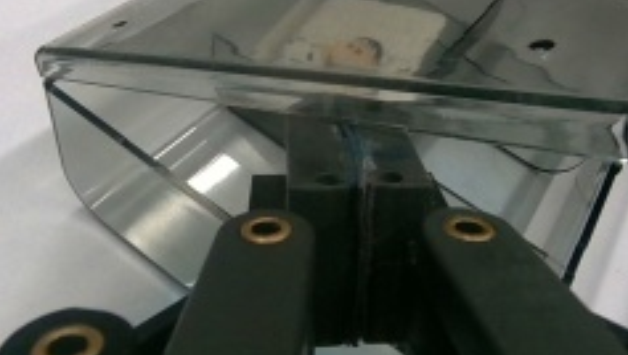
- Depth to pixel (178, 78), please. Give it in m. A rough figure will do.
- ~0.13 meters.
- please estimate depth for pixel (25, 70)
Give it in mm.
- ~191 millimeters.
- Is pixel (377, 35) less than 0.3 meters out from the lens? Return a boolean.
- True
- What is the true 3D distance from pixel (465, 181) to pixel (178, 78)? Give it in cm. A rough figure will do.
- ~12 centimeters.
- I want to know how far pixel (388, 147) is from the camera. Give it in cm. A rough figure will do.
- ~10 centimeters.
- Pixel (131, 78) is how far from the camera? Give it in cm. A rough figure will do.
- ~13 centimeters.
